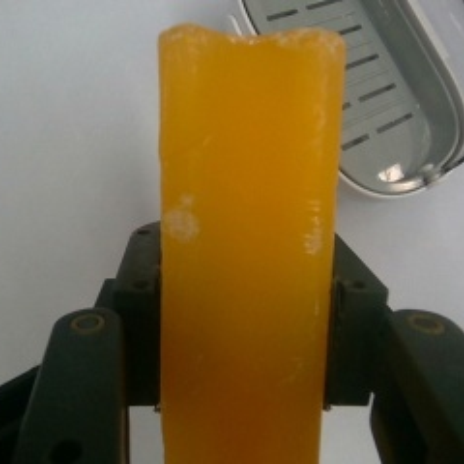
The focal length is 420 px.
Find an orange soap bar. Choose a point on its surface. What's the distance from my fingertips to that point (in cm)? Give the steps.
Where the fingertips would meet: pixel (227, 256), depth ≈ 11.2 cm
Orange soap bar: pixel (250, 89), depth ≈ 6.7 cm
Forward = object depth − fingertip depth = 6.7 − 11.2 = -4.5 cm
Right of the fingertips ≈ 0.0 cm
Down from the fingertips ≈ -2.9 cm
Distance = √(forward² + right² + down²) = √((-4.5)² + 0.0² + (-2.9)²) = 5.4 cm
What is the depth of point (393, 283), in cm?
21.5
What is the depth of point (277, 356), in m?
0.073
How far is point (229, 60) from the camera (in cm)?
6.7
